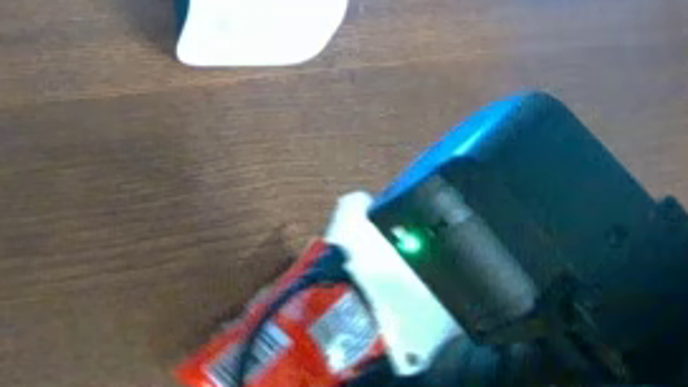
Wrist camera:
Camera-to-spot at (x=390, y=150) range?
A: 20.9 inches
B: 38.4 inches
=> A
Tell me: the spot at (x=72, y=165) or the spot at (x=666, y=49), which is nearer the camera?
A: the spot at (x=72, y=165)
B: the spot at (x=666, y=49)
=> A
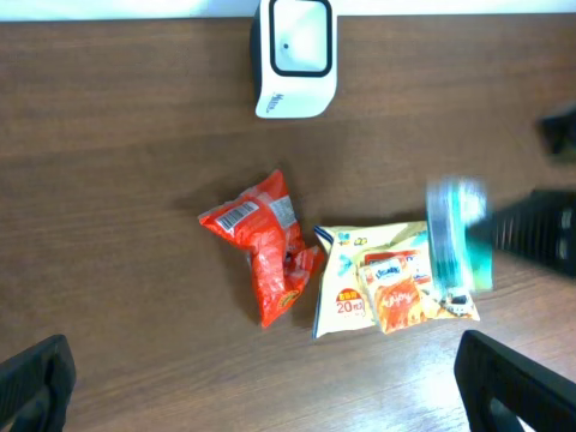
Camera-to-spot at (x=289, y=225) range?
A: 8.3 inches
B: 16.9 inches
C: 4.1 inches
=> B
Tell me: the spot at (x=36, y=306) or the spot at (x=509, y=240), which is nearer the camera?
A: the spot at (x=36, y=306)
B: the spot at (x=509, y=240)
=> B
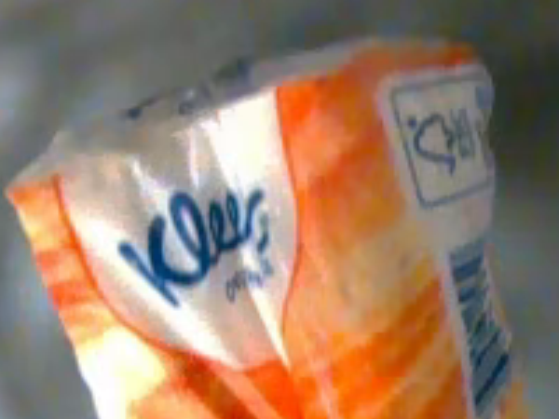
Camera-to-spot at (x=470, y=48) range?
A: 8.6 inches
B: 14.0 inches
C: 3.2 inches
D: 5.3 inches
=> D
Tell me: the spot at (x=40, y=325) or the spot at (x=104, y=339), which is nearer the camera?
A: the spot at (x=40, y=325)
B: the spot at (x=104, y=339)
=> B
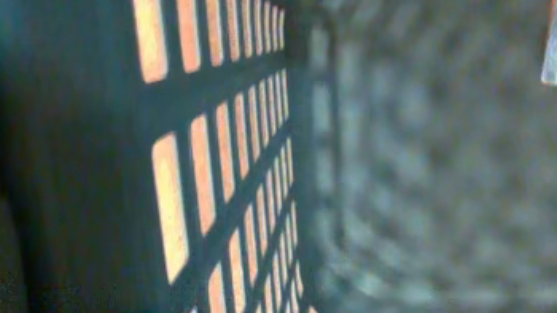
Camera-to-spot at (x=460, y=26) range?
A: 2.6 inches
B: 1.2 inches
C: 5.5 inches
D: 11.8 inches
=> D
